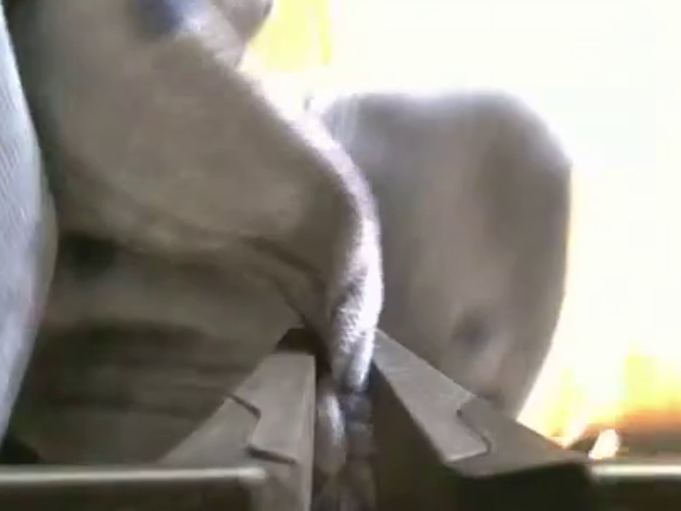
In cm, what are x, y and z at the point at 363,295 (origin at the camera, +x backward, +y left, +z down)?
(-9.7, -0.4, 0.7)

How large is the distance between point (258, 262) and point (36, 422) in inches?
2.77

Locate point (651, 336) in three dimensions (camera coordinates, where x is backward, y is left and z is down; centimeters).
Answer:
(-25.3, -13.6, 3.6)

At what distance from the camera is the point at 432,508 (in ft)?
0.22

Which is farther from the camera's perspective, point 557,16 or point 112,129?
point 557,16

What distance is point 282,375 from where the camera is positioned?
0.264ft

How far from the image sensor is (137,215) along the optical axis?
118 mm

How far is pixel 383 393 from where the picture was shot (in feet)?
0.27

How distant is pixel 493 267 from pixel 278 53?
16.7cm

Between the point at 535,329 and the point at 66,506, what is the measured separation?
0.11 m

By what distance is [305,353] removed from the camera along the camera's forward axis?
91 millimetres

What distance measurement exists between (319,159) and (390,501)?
0.194 feet

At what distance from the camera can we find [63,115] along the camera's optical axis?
0.382ft

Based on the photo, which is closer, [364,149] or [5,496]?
[5,496]

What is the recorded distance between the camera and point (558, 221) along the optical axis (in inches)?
4.76

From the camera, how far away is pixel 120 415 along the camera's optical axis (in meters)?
0.13

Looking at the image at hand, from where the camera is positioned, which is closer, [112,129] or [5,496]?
[5,496]

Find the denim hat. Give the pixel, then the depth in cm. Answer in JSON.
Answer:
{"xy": [160, 240], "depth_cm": 11.8}
